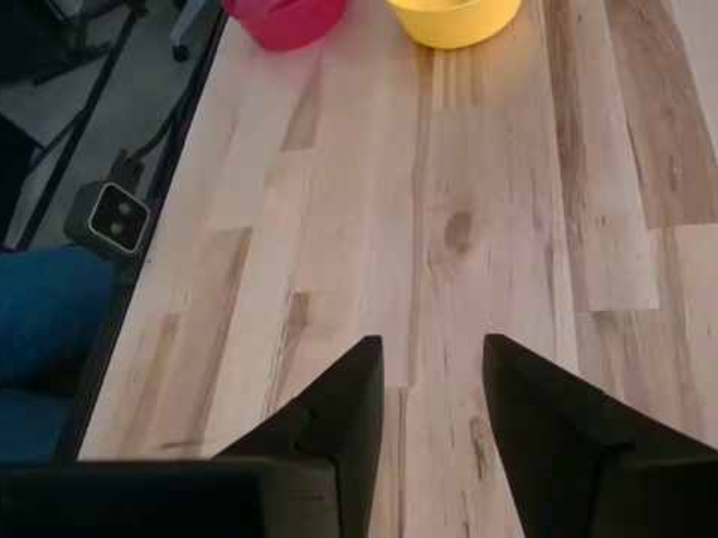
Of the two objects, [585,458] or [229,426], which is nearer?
[585,458]

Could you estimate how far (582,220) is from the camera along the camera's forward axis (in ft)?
0.939

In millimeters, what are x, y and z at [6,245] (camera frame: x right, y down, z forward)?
(-1417, -93, 2052)

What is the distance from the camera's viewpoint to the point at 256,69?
0.470 metres

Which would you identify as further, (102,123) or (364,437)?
(102,123)

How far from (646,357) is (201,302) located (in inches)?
11.36

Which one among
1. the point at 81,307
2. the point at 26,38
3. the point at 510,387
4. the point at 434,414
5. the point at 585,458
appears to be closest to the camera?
the point at 585,458

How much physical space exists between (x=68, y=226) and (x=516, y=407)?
376 mm

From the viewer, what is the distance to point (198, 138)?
0.449m

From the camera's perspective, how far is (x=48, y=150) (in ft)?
7.537

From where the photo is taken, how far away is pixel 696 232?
25.9cm

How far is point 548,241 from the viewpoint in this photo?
28.8 cm

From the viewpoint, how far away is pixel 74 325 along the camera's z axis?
31.78 inches

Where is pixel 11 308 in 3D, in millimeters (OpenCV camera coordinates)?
(-531, 61, 778)

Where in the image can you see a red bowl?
[286, 18]

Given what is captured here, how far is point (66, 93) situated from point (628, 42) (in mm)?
2801

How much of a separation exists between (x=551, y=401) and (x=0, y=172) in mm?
2567

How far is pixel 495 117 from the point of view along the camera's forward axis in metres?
0.346
